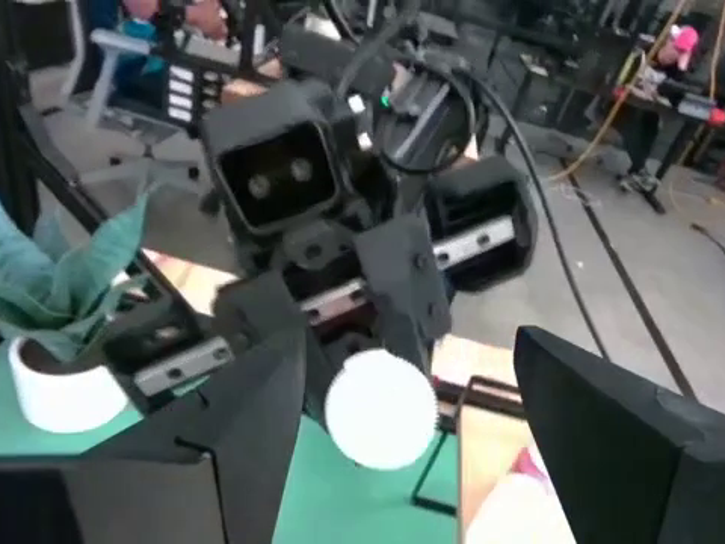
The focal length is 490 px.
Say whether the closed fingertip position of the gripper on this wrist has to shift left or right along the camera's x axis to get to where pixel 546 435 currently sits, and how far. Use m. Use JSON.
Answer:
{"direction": "right", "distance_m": 0.021}

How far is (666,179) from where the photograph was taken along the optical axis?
13.725ft

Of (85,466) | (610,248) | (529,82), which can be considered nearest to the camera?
(85,466)

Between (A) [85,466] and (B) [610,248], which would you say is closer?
(A) [85,466]

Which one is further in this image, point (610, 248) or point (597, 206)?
point (597, 206)

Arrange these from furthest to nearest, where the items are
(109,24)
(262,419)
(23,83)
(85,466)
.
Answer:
(109,24)
(23,83)
(262,419)
(85,466)

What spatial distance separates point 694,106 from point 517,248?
4133 millimetres

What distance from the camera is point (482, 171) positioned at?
0.205 metres

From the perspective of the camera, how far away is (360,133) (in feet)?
0.675

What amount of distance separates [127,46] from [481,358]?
1761 millimetres

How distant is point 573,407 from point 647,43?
4.203 m

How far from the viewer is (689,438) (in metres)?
0.061

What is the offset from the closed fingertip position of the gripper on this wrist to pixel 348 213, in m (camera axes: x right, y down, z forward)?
(-0.019, -0.041, 0.090)

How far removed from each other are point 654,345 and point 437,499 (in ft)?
7.462

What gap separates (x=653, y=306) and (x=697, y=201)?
6.796 ft

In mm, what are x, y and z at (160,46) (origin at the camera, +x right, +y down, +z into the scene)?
(-616, -692, 1515)

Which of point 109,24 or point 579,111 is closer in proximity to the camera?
point 109,24

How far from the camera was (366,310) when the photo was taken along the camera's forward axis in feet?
0.618

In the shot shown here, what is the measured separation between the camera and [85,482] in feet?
0.116

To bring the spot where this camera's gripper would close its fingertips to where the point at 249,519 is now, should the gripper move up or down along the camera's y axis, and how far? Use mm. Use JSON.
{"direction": "down", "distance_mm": 18}

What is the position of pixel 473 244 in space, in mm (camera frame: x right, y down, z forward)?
(47, -12, 206)

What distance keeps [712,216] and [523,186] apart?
458.1 centimetres

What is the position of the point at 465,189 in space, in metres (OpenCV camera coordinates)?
(0.043, -0.034, 0.203)

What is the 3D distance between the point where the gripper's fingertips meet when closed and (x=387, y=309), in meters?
0.073

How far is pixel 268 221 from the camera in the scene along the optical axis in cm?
19.7

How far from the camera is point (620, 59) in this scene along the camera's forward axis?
346.5cm

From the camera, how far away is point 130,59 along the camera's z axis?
73.83 inches
